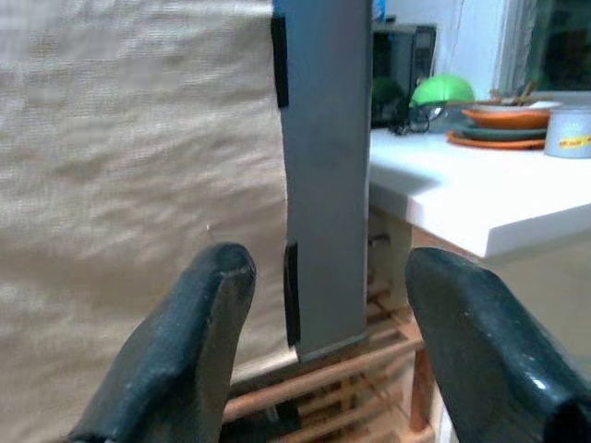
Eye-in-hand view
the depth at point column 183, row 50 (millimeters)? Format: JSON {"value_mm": 254}
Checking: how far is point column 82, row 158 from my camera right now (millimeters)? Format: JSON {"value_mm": 253}
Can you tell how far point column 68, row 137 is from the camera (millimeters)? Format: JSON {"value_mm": 245}
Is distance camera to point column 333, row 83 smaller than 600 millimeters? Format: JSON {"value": true}
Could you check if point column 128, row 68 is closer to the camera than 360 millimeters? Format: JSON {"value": true}
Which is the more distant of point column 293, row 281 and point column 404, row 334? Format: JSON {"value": "point column 404, row 334"}
